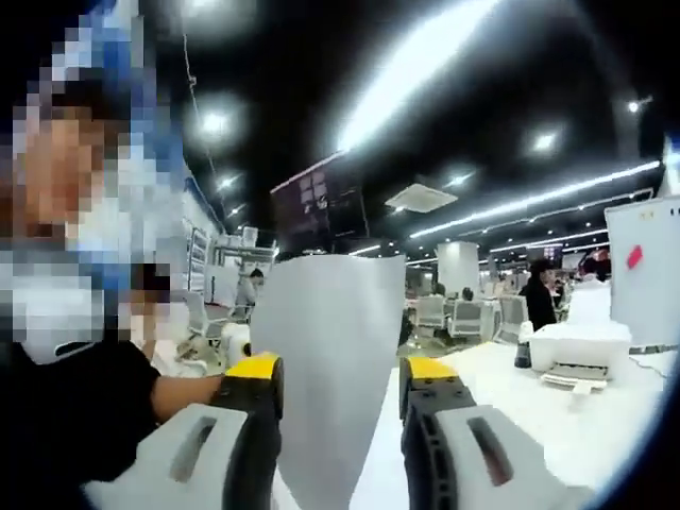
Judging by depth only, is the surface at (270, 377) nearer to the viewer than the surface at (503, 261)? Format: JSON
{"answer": true}
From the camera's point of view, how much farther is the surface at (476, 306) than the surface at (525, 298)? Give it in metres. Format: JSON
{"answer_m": 1.28}
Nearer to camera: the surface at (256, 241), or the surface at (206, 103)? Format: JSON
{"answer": "surface at (206, 103)"}
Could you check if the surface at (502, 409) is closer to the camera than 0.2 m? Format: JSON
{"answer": false}
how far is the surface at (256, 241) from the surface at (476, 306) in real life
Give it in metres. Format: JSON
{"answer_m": 4.55}
